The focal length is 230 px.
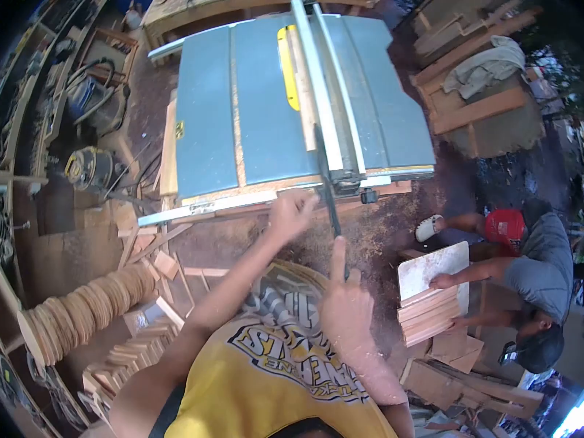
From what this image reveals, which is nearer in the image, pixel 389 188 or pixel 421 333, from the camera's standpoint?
pixel 389 188

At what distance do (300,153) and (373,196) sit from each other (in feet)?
0.711

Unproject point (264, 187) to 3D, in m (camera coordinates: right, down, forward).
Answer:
(-0.062, -0.072, 0.514)

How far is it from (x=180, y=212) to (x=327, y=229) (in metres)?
1.001

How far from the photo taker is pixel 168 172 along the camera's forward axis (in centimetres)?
75.6

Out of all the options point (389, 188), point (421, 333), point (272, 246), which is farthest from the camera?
point (421, 333)

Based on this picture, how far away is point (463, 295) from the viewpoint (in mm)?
959

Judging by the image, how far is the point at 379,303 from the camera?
1436mm

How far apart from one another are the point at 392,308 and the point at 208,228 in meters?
1.378

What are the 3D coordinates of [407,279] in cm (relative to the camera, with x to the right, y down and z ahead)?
(56.9, 29.5, 97.8)

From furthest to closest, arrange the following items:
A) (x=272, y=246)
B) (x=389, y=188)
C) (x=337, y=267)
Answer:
1. (x=389, y=188)
2. (x=272, y=246)
3. (x=337, y=267)

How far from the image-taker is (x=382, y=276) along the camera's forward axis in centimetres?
139.8

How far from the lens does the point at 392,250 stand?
4.582ft

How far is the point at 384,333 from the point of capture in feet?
4.795

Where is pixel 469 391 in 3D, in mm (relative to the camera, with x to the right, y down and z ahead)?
(1251, 1216, 847)

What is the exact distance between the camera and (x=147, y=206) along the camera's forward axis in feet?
4.371

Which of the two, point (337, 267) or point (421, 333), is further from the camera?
point (421, 333)

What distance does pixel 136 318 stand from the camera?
110.8 cm

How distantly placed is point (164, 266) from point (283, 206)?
1259 millimetres

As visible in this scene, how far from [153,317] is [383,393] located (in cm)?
143.8

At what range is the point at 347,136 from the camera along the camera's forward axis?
49.9 cm

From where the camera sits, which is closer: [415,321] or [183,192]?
[183,192]

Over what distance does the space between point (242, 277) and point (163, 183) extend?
593mm
